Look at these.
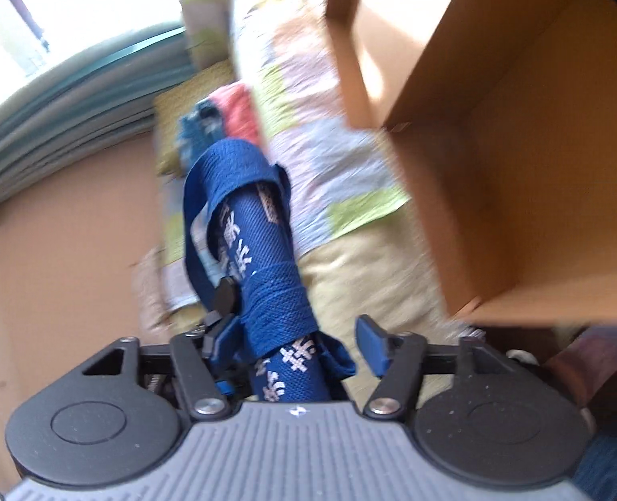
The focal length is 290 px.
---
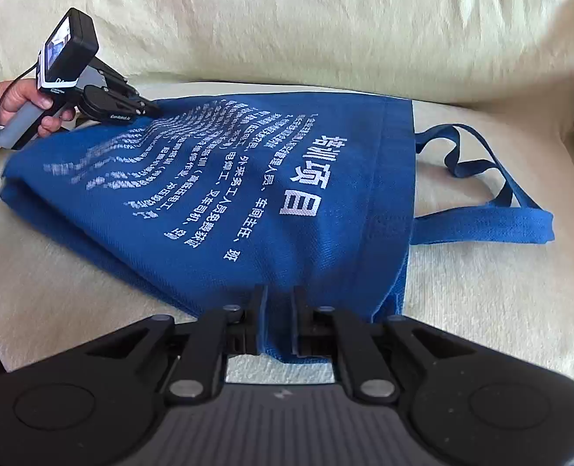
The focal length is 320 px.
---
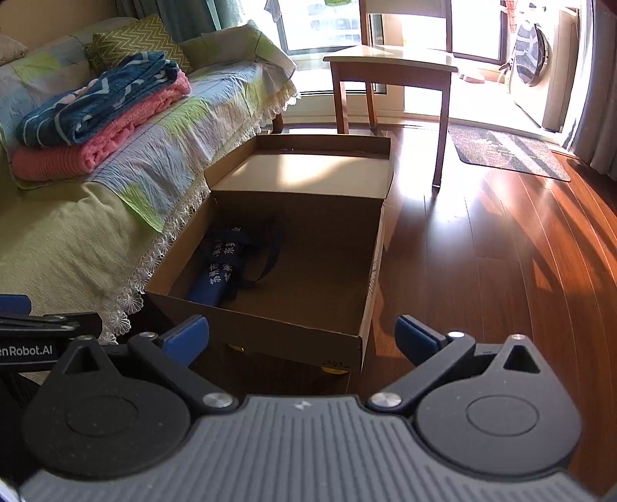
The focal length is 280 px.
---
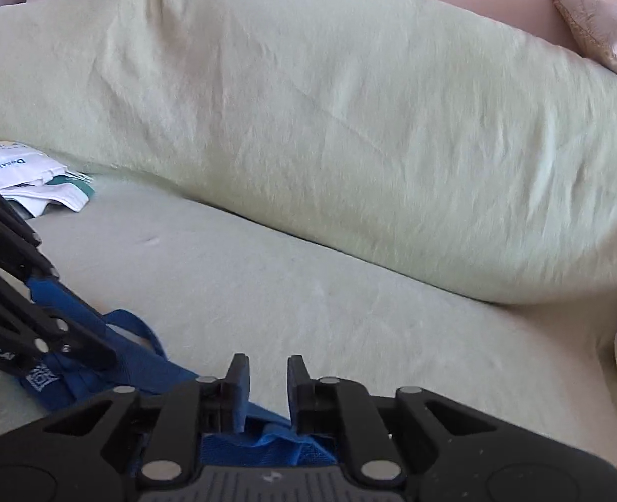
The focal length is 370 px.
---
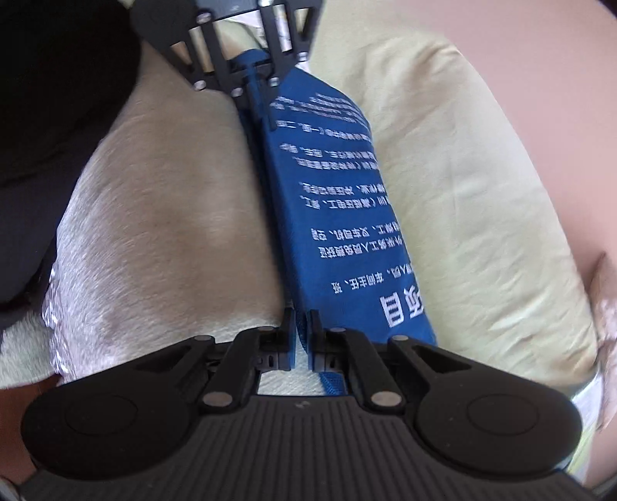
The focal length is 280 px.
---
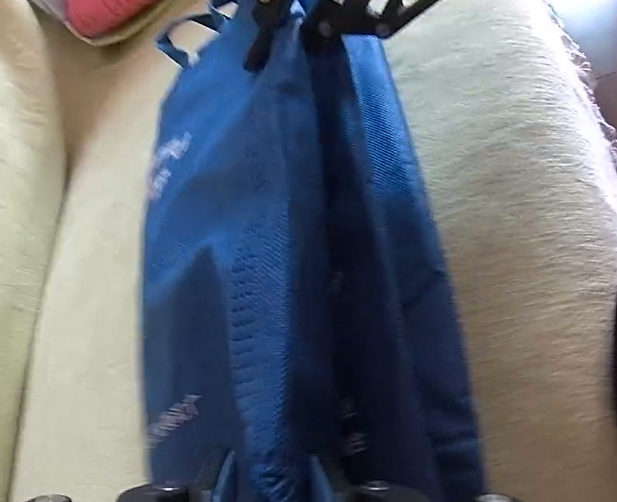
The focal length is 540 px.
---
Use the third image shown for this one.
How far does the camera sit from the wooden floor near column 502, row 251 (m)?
0.67
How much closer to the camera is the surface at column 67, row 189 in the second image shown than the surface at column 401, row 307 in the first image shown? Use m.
0.13
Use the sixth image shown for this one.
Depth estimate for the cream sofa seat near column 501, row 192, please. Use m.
0.24
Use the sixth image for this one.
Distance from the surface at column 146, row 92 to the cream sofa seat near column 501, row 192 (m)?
0.49
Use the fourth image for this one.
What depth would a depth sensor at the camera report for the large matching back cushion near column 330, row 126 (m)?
0.55
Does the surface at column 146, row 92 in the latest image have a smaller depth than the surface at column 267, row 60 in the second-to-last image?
No
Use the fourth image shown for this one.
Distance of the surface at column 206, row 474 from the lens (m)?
0.05
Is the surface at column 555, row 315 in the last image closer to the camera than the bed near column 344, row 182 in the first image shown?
Yes
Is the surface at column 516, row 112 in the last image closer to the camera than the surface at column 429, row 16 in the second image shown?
Yes
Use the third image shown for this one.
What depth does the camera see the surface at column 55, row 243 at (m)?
0.34
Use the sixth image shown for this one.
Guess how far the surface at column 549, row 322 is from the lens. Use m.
0.20
